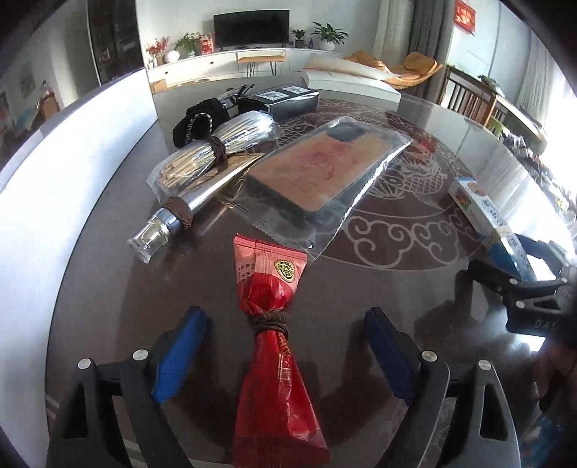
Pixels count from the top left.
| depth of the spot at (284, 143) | 9 in |
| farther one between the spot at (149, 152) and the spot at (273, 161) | the spot at (149, 152) |
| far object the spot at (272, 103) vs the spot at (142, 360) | the spot at (272, 103) |
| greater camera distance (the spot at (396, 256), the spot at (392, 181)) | the spot at (392, 181) |
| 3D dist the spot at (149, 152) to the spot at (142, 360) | 10 in |
